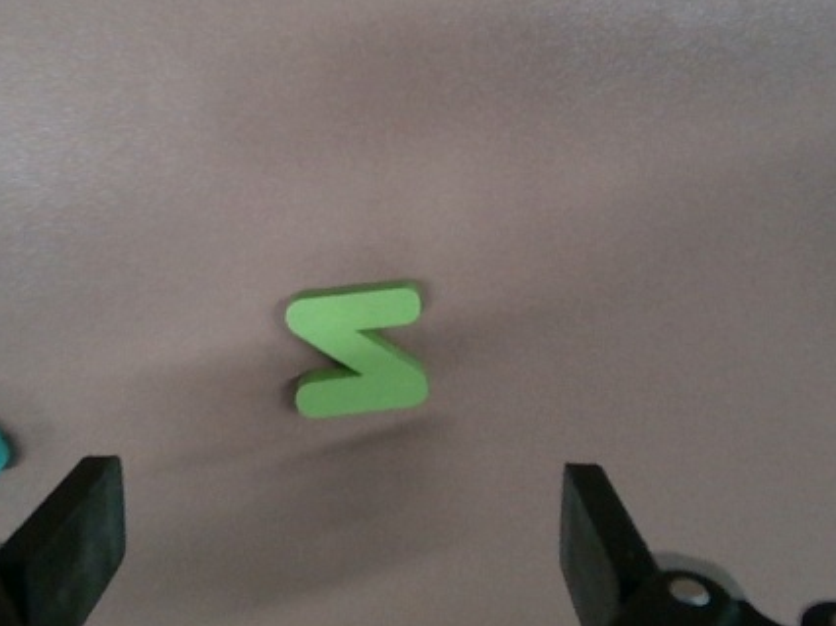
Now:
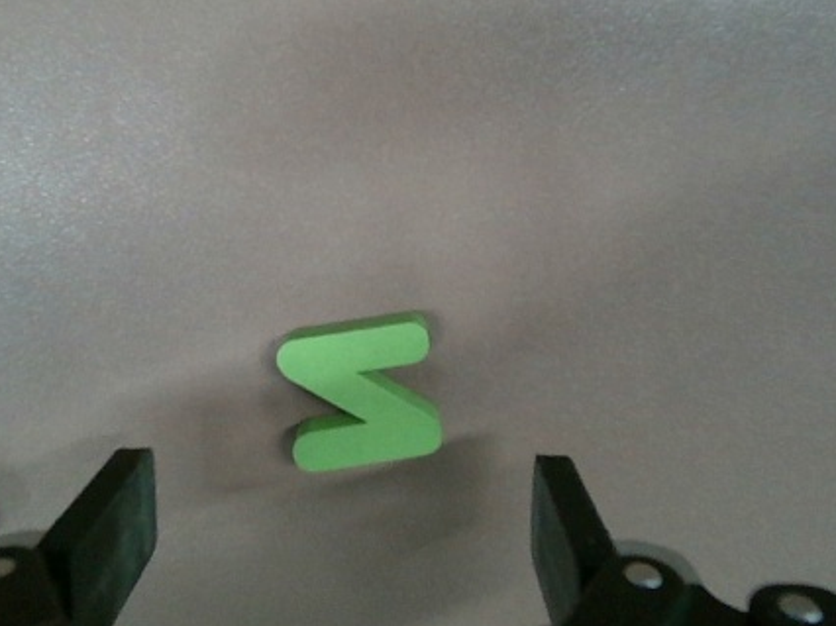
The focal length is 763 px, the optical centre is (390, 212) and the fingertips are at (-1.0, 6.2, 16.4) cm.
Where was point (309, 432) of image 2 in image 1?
[310, 383]
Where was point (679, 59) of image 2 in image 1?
[649, 68]
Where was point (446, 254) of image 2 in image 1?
[438, 229]
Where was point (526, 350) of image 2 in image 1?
[505, 316]
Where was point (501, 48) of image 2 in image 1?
[495, 50]
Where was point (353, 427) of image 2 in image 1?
[349, 379]
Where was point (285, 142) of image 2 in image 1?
[300, 124]
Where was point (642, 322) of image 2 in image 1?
[607, 297]
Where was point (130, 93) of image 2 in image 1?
[163, 74]
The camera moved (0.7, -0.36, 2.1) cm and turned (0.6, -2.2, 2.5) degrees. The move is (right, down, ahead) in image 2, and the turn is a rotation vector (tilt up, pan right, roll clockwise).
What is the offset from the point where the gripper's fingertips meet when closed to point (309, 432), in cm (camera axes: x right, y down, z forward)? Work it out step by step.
In image 1: (310, 383)
Lens distortion: small
With the camera's turn undone = (310, 383) rotated by (-0.6, 2.2, -2.5) degrees = (347, 394)
Disparity in x = 347 - 309 = 38 px
Pixels from centre = 347 - 390 = -43 px
Depth = (focal length * move right - pixels from centre * move ahead) / disparity = (763 * 0.7 - (-43) * 2.1) / 38 = (534.1 - (-90.3)) / 38 = 624.4 / 38 = 16.4 cm
Right of the camera = (x - centre x) * depth / focal length = (309 - 390) * 16.4 / 763 = -1.7 cm
Down from the camera = (y - centre y) * depth / focal length = (432 - 212) * 16.4 / 763 = 4.7 cm
From the fingertips = (right, down, depth) - fingertips = (-1.7, 4.7, 16.4) - (-1.0, 6.2, 16.4) = (-0.7, -1.5, 0.0) cm
Is that point where the fingertips would close? maybe
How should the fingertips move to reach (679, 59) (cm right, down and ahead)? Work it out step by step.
In image 1: (649, 68)
Lens distortion: small
With the camera's turn undone = (649, 68) rotated by (-0.6, 2.2, -2.5) degrees = (675, 62)
Disparity in x = 675 - 679 = -4 px, too small to triangulate
Estimated depth ≈ 16.1 cm
Right of the camera = (x - centre x) * depth / focal length = (679 - 390) * 16.1 / 763 = 6.1 cm
Down from the camera = (y - centre y) * depth / focal length = (59 - 212) * 16.1 / 763 = -3.2 cm
From the fingertips = (right, down, depth) - fingertips = (6.1, -3.2, 16.1) - (-1.0, 6.2, 16.4) = (7.1, -9.4, -0.3) cm
Is that point where the fingertips would close? no
